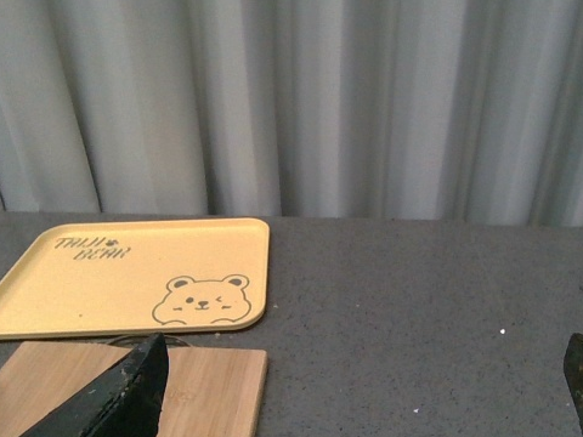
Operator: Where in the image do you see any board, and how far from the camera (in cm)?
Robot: (194, 426), 36.3 cm
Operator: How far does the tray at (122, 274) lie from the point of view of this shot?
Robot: 59.2 cm
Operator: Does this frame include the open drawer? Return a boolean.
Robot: false
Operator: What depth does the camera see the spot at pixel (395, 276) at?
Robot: 56.9 cm
